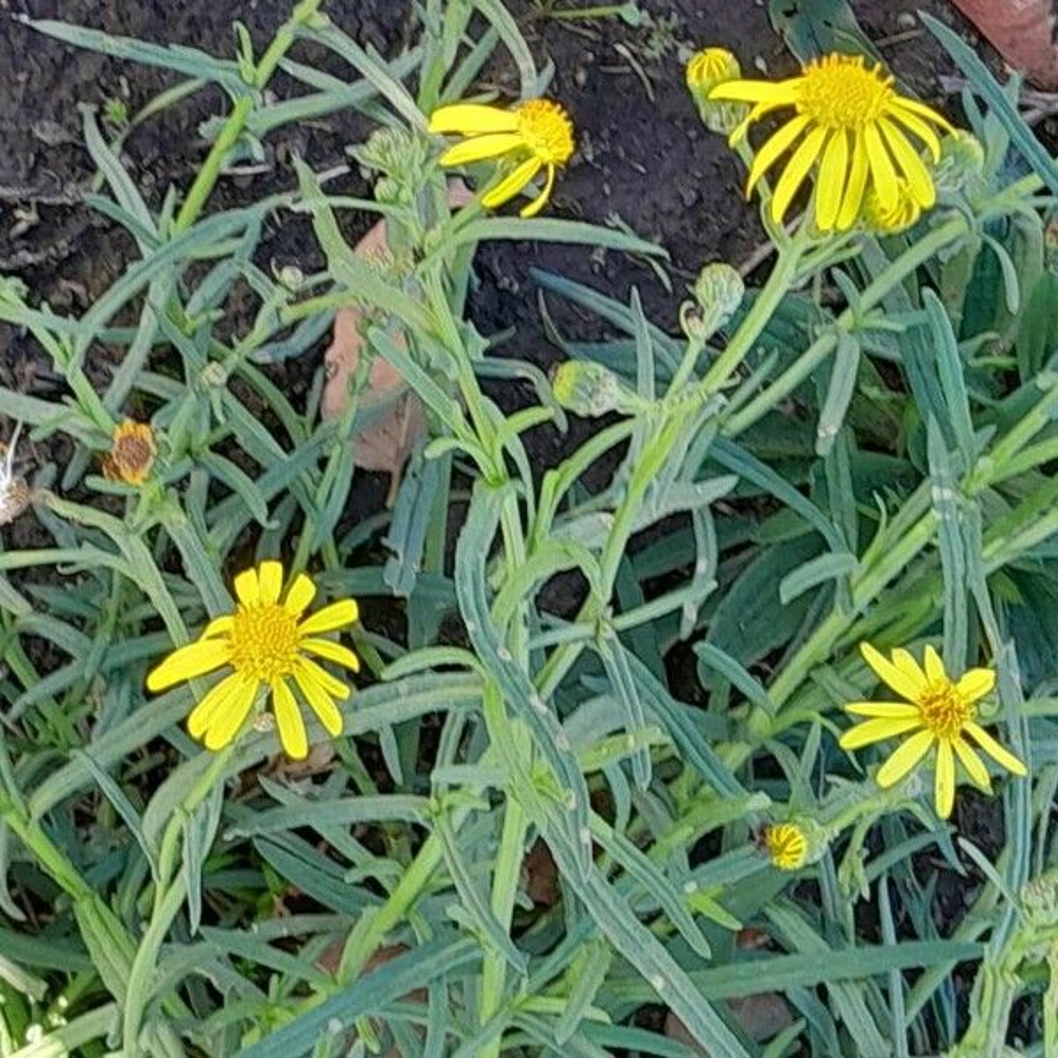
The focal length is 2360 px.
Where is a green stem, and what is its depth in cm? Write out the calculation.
Pixel: (164, 901)
Edge pixels: (126, 1050), (231, 743)
Span in the image = sqrt((231 - 126)^2 + (1050 - 743)^2) = 324 px
Real span: about 4.0 cm
Depth = focal length * real span / span in the image = 2360 * 4.0 / 324 = 29.1 cm
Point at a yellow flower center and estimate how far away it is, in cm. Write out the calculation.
Pixel: (843, 92)
Edge pixels: (797, 90), (894, 94)
Span in the image = sqrt((894 - 797)^2 + (94 - 90)^2) = 97 px
Real span: about 1.1 cm
Depth = focal length * real span / span in the image = 2360 * 1.1 / 97 = 26.8 cm
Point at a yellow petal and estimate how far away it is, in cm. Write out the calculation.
Pixel: (831, 180)
Edge pixels: (824, 230), (840, 129)
Span in the image = sqrt((840 - 824)^2 + (230 - 129)^2) = 102 px
Real span: about 1.1 cm
Depth = focal length * real span / span in the image = 2360 * 1.1 / 102 = 25.5 cm
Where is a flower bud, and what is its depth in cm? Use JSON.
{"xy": [707, 80], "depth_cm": 26.9}
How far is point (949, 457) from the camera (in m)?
0.300
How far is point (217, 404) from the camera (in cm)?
31.1
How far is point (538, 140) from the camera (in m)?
0.263
